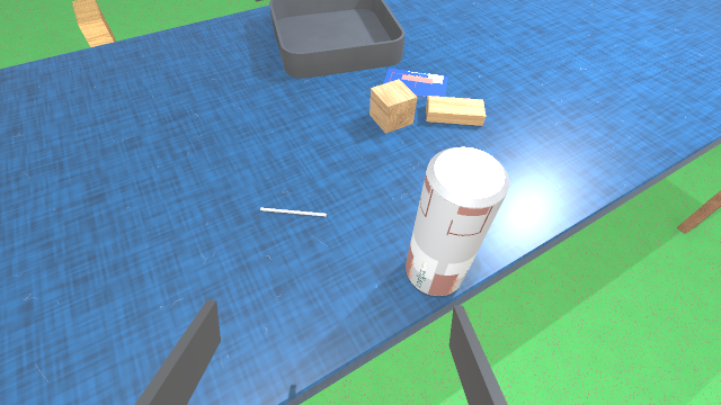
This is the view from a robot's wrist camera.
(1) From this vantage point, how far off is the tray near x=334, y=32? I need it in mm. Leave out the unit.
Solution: 607
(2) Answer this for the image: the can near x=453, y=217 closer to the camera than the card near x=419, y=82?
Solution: yep
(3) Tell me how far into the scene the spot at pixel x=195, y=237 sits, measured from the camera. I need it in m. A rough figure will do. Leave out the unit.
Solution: 0.37
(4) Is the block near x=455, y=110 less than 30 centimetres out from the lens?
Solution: nope
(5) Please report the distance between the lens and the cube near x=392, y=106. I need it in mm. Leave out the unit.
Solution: 436
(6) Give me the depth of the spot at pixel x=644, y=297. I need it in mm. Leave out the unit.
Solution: 1319
